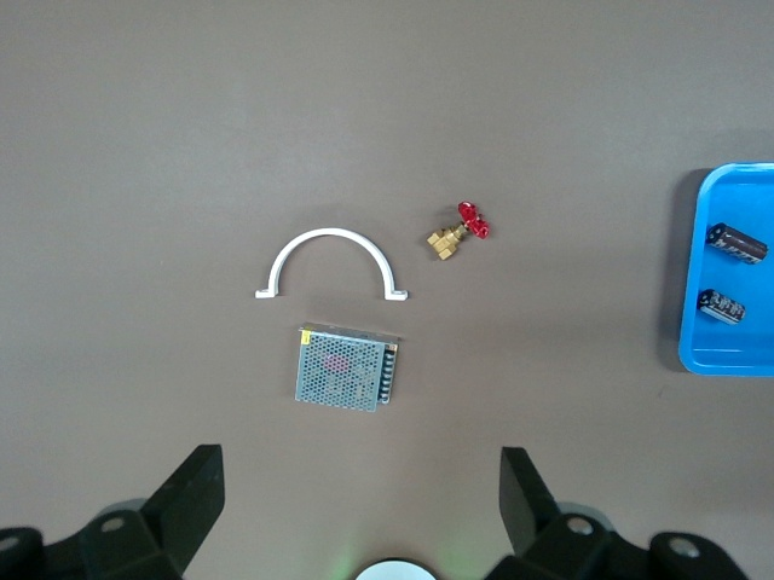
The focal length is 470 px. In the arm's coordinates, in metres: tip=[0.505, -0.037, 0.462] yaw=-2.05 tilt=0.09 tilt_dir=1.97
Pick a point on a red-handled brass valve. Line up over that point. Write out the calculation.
Red-handled brass valve: at (444, 241)
Where the gripper would land: (403, 286)
Gap right in the picture ≈ 0.053 m
Gap up in the picture ≈ 0.061 m
Picture right, in the arm's axes = (cos(yaw), sin(yaw)) = (cos(-2.05), sin(-2.05)) = (-0.461, -0.887)
Picture up, in the arm's axes = (-sin(yaw), cos(yaw)) = (0.887, -0.461)
Move = gap right × picture right + gap up × picture up = 0.053 × (-0.461, -0.887) + 0.061 × (0.887, -0.461) = (0.030, -0.075) m
Target = tip + move = (0.505, -0.037) + (0.030, -0.075) = (0.535, -0.112) m
Distance to move = √(0.030² + (-0.075)²) = 0.081 m
Lined up already (within 0.02 m)? 0.081 ≥ 0.02, so no
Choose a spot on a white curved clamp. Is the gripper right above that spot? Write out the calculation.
White curved clamp: at (391, 295)
Where the gripper would land: (403, 286)
Gap right in the picture ≈ -0.015 m
Gap up in the picture ≈ -0.008 m
Picture right, in the arm's axes = (cos(yaw), sin(yaw)) = (cos(-2.05), sin(-2.05)) = (-0.461, -0.887)
Picture up, in the arm's axes = (-sin(yaw), cos(yaw)) = (0.887, -0.461)
Move = gap right × picture right + gap up × picture up = -0.015 × (-0.461, -0.887) + (-0.008) × (0.887, -0.461) = (0.000, 0.017) m
Target = tip + move = (0.505, -0.037) + (0.000, 0.017) = (0.505, -0.020) m
Distance to move = √(0.000² + 0.017²) = 0.017 m
Lined up (within 0.02 m)? 0.017 < 0.02, so yes
